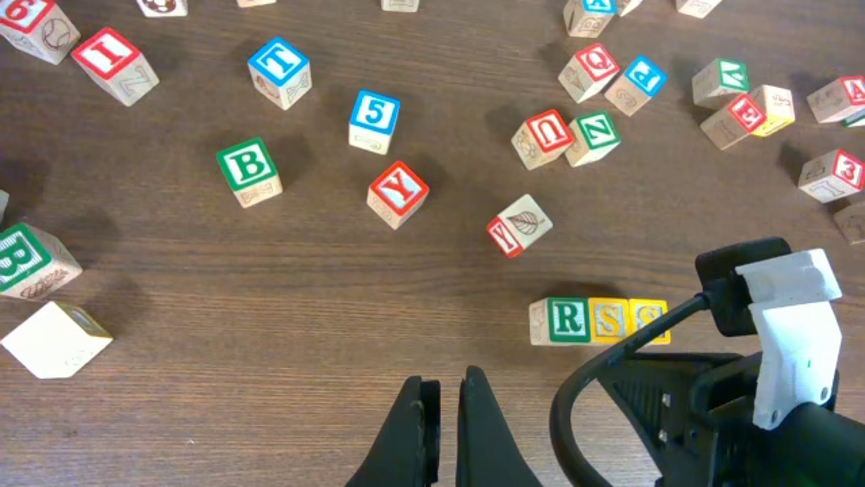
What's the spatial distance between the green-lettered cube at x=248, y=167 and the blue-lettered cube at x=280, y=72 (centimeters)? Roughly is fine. Around 7 centimeters.
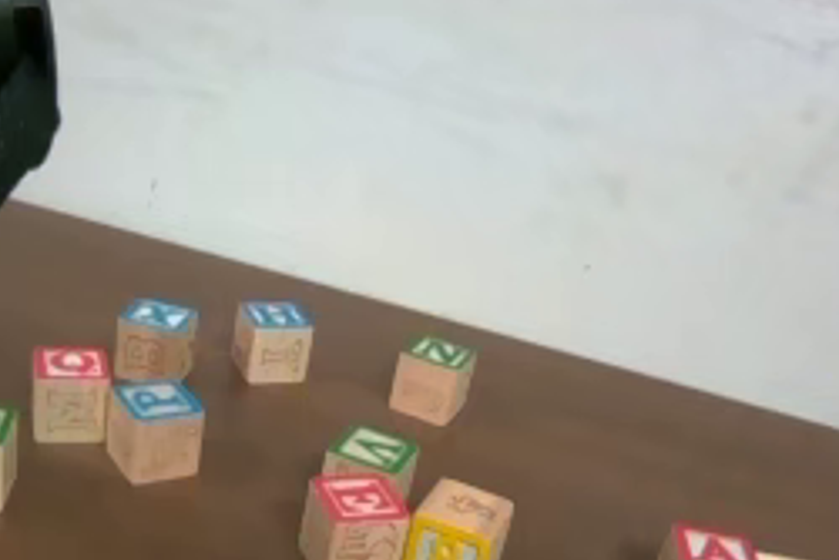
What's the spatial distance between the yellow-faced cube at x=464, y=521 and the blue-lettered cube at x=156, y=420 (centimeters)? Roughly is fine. Around 13 centimeters.
